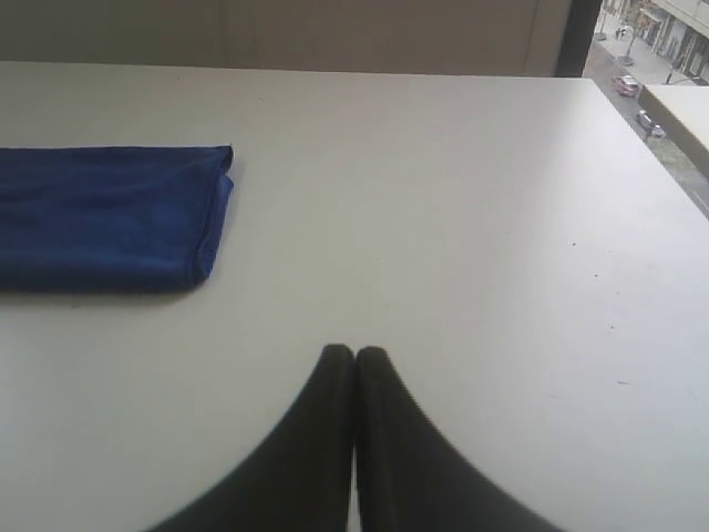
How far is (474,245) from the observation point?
405 mm

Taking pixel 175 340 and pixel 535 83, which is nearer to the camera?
pixel 175 340

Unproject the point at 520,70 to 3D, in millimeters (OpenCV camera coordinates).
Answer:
(330, -340, 1086)

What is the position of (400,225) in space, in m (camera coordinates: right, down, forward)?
(0.037, -0.013, 0.425)

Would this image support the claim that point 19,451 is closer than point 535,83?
Yes

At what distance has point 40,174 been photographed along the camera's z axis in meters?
0.457

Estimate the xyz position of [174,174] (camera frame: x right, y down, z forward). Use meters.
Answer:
(-0.148, -0.056, 0.453)

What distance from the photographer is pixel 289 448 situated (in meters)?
0.077

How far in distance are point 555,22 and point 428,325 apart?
0.913 metres

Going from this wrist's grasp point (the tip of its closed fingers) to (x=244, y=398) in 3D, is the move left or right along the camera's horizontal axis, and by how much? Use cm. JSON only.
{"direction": "left", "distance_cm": 5.7}

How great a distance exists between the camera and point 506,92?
0.649 m

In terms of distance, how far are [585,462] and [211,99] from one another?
1.718 feet

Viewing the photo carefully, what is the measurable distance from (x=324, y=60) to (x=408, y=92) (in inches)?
16.26

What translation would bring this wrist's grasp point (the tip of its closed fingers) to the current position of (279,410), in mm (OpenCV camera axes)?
(-38, 56, 166)

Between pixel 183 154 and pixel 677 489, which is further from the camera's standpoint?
pixel 183 154

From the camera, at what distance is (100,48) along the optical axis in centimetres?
97.3

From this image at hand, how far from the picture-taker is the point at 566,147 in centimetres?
53.5

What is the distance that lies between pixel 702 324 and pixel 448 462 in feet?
1.108

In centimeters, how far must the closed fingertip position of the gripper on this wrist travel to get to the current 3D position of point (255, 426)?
17.7

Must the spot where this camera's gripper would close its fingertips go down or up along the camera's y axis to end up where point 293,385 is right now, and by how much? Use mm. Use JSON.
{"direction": "down", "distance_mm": 46}

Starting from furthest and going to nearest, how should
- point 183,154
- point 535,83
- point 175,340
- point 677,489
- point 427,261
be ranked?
1. point 535,83
2. point 183,154
3. point 427,261
4. point 175,340
5. point 677,489

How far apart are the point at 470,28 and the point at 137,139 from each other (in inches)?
27.81

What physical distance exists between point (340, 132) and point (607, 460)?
15.27 inches

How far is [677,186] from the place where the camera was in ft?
1.573

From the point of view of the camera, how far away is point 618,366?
0.314m

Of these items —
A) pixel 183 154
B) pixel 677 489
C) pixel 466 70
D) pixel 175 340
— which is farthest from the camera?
pixel 466 70

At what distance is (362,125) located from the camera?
0.570 metres
